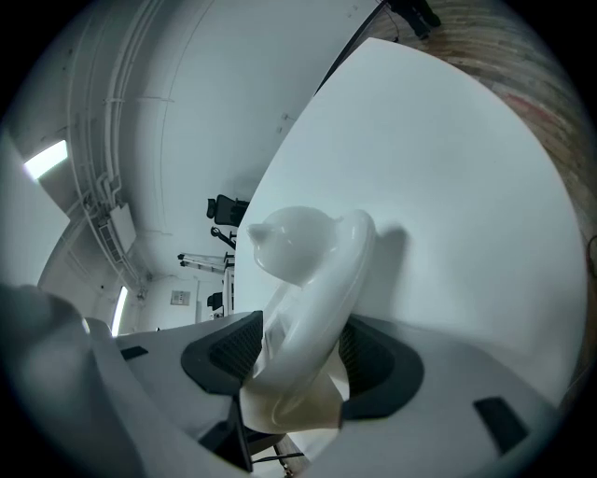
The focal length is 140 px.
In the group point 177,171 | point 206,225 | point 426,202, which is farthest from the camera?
point 206,225

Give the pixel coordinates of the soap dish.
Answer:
[313,280]

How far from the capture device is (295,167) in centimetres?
23.8

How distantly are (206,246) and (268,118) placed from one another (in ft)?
9.72

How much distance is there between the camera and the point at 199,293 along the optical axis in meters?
3.30

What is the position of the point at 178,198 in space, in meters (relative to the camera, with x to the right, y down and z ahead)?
(-2.218, -0.795, 2.079)

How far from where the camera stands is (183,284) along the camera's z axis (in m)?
3.24

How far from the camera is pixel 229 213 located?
2143 mm

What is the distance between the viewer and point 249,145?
1935 millimetres

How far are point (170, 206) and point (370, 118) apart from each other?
3.27 metres

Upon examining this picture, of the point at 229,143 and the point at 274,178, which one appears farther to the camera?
the point at 229,143

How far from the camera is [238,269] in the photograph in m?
0.60

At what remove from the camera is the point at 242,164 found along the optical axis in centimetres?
211.9

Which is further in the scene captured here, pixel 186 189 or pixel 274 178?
pixel 186 189

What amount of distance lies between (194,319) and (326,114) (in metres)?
4.33

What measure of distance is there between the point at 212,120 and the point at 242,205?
1393 millimetres

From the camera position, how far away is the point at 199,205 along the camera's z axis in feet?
7.66

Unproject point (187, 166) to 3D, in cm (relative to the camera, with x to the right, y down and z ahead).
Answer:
(-183.0, -122.4, 179.0)
